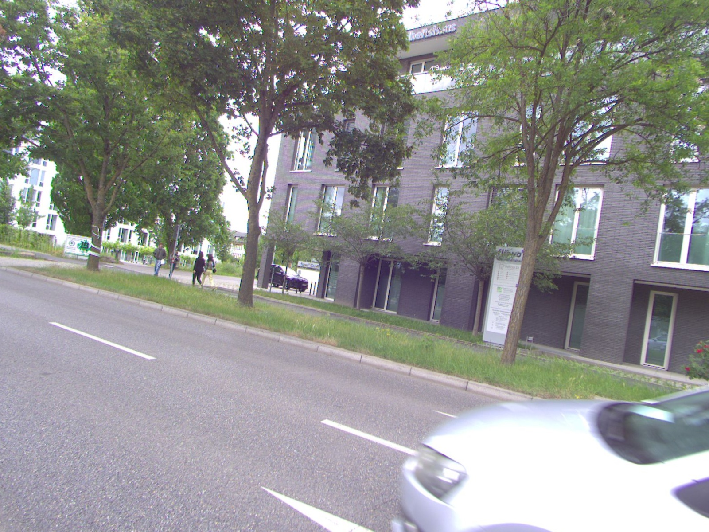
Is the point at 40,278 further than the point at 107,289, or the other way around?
the point at 40,278

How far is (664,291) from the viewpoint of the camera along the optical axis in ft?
50.3

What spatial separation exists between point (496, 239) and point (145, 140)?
13.7 metres

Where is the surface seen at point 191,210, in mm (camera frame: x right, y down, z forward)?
(-13200, -4322, 36187)

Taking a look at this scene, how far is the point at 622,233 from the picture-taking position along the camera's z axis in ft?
49.7

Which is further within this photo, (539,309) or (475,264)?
(539,309)

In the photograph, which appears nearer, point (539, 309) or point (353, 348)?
point (353, 348)

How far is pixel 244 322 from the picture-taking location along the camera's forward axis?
9847 mm

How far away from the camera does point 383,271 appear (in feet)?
78.8

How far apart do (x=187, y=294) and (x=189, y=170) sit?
73.6ft

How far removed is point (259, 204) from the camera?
13316mm

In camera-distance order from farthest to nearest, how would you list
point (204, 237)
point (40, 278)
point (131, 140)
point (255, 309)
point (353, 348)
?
point (204, 237) → point (131, 140) → point (40, 278) → point (255, 309) → point (353, 348)

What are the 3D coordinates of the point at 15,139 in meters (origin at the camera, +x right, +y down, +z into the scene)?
(-13.88, -4.97, 18.66)

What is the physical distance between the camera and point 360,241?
17961 millimetres

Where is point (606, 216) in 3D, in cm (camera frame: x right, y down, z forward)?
(913, -172, 1553)

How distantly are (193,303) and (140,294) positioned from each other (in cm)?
187

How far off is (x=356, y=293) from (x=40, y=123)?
15085 millimetres

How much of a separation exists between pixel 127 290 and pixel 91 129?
7418mm

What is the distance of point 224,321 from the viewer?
9947mm

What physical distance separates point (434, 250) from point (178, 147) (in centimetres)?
1055

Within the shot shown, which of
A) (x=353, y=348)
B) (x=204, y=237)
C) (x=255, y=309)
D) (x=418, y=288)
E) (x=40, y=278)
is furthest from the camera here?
(x=204, y=237)

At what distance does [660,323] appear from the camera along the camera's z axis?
1550cm

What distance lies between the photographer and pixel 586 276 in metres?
16.7
